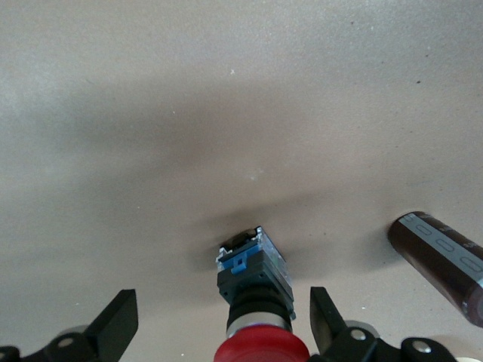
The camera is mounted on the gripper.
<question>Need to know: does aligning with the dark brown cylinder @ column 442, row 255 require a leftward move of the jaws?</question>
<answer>No.</answer>
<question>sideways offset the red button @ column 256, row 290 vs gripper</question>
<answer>It's 1.7 centimetres to the right.</answer>
